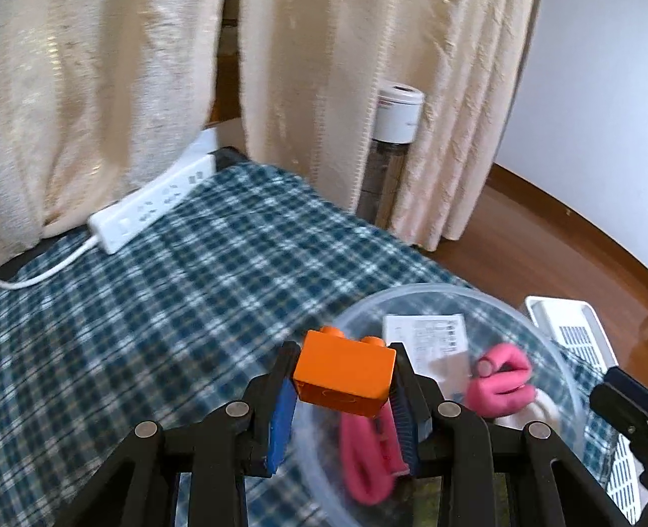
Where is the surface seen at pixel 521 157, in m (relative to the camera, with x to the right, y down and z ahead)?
(1.525, -0.837, 1.952)

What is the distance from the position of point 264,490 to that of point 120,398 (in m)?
0.13

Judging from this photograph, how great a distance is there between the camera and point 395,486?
0.16m

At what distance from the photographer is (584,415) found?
181 mm

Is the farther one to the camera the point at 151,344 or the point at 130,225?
the point at 130,225

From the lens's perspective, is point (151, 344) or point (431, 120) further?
point (431, 120)

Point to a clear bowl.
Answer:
(553, 381)

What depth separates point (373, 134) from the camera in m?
0.51

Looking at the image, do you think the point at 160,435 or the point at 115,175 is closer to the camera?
the point at 160,435

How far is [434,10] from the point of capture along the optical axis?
1.645 ft

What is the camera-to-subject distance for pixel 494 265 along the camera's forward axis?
1451 mm

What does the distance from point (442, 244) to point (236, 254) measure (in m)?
1.41

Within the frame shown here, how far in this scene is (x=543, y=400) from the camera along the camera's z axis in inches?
7.09

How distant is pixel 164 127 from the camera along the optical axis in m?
0.26

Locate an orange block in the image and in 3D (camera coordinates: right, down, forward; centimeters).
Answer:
[345,378], at (0.7, 3.7, 9.5)

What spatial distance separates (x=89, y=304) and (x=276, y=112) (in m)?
0.40

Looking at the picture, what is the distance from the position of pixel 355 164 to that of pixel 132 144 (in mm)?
352

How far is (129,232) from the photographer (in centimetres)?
30.4

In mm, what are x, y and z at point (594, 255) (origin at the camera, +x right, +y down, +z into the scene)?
(2011, -71, 1654)
